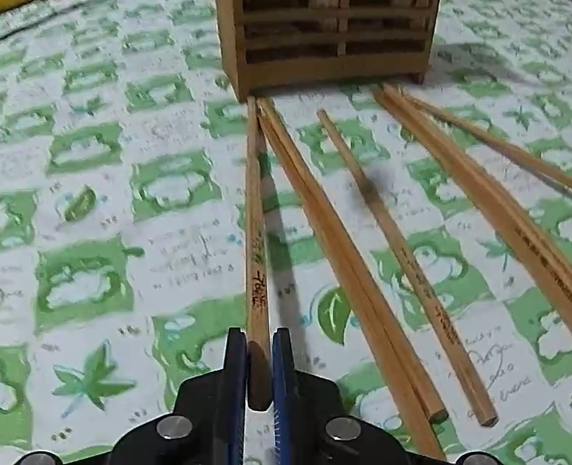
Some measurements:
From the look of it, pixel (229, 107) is 26.7 centimeters from the camera.
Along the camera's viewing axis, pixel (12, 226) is 18.9 centimeters out.
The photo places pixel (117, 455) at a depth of 6.9 centimeters.
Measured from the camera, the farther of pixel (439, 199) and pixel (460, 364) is pixel (439, 199).
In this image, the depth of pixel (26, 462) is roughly 6.2 centimeters.
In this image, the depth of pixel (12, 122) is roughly 25.7 centimeters.
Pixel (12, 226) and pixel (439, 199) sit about 21.5 centimeters from each other.
